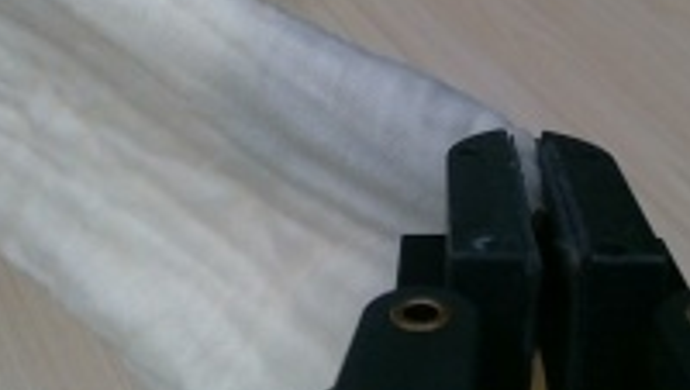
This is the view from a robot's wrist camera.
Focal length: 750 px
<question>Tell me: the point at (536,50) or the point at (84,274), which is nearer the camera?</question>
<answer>The point at (84,274).</answer>
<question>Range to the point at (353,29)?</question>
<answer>34.3 cm.</answer>
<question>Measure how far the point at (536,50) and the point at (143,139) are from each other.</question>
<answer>22.0 cm.</answer>
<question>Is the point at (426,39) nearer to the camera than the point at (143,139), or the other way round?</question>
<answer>The point at (143,139).</answer>
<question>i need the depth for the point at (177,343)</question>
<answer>15.0 cm.</answer>
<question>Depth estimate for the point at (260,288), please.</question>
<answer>14.8 cm.</answer>
